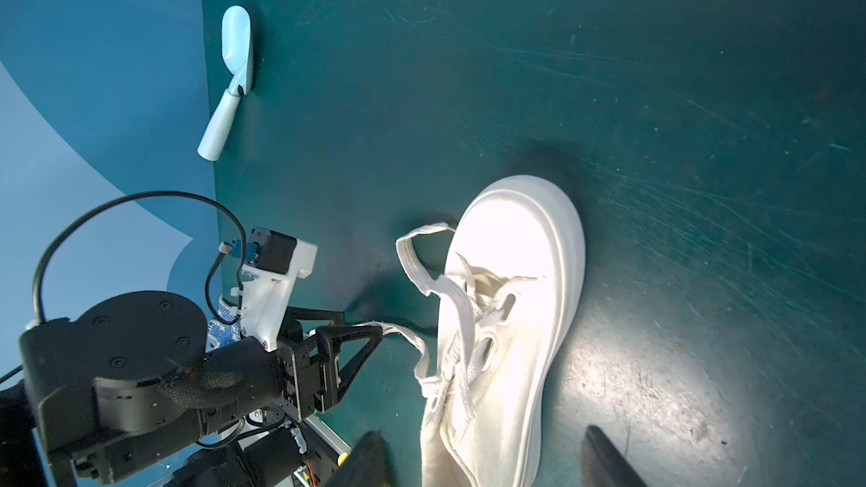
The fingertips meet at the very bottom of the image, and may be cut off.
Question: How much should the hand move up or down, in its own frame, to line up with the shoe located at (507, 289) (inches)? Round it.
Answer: 1 inch down

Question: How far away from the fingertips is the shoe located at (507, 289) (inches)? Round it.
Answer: ~5 inches

